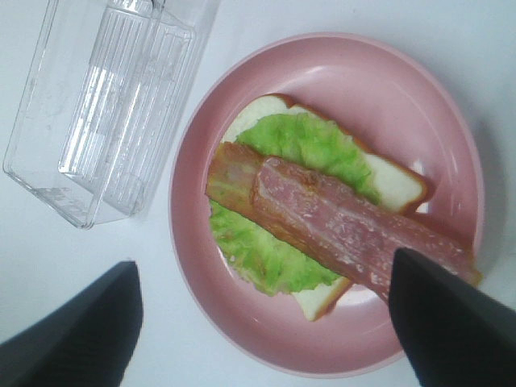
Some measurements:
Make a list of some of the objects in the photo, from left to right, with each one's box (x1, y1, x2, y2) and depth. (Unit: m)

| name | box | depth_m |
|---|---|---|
| clear plastic container | [3, 0, 219, 229] | 0.383 |
| pink plate | [170, 34, 484, 377] | 0.244 |
| bacon strip | [206, 144, 480, 300] | 0.243 |
| green lettuce leaf | [210, 114, 380, 295] | 0.259 |
| white bread slice | [221, 94, 427, 321] | 0.226 |

